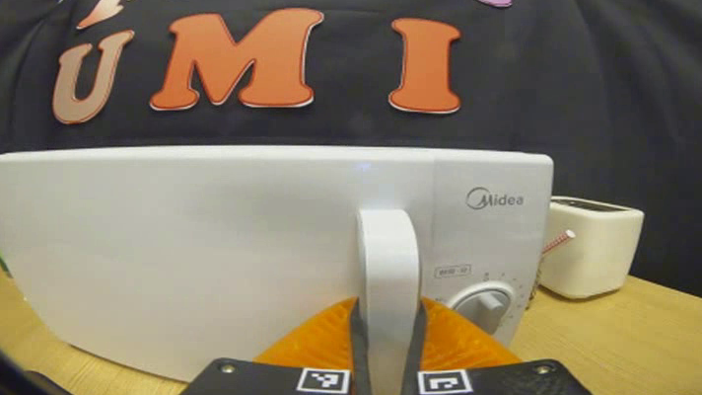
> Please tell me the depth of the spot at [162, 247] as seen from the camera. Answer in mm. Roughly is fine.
141 mm
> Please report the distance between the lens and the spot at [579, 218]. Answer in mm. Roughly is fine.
316 mm
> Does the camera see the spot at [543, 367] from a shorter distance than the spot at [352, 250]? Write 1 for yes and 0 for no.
1
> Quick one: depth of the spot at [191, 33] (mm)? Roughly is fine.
617 mm
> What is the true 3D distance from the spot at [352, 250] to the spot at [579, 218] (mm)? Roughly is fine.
328 mm
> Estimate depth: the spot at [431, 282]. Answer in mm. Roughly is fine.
152 mm
